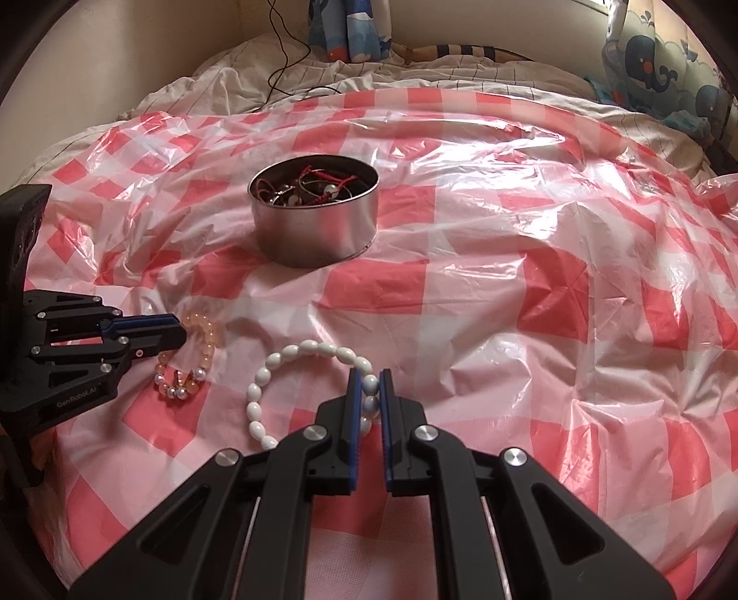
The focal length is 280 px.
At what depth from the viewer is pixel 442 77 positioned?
1.623 ft

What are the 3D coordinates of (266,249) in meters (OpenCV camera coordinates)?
(-0.077, -0.045, 0.198)

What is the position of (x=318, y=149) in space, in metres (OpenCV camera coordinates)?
(-0.059, -0.185, 0.286)

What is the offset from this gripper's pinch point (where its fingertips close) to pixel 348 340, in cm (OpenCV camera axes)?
(-1.2, -2.1, 1.3)

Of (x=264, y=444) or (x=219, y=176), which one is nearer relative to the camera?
(x=264, y=444)

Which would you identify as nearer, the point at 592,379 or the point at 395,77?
the point at 592,379

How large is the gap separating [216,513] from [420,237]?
185mm

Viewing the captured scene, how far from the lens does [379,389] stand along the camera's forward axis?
11.0 cm

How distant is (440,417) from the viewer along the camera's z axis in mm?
117

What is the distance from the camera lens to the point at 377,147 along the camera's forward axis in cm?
28.5

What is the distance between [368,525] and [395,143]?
13.51 inches

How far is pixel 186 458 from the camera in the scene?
4.48 inches

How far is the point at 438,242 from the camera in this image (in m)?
0.18

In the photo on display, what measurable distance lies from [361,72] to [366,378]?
0.79m

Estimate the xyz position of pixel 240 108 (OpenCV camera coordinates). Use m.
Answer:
(-0.327, -0.506, 0.525)

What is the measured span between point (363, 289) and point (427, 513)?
0.373ft

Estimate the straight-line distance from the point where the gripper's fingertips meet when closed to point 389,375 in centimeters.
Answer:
1.7

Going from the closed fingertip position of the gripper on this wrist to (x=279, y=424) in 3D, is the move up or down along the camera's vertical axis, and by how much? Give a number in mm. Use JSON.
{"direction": "down", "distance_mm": 19}

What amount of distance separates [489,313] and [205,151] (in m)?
0.43

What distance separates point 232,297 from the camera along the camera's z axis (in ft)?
0.54

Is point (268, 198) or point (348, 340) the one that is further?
point (268, 198)

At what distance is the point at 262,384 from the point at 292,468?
0.263 ft

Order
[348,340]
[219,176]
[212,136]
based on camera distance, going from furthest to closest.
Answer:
[212,136], [219,176], [348,340]

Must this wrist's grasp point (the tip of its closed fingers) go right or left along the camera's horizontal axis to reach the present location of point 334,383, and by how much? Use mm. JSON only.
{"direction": "left", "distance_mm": 18}

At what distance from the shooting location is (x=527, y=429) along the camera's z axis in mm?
102

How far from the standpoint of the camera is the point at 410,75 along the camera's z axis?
526 mm

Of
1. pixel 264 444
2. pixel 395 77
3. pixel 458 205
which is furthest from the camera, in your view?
pixel 395 77
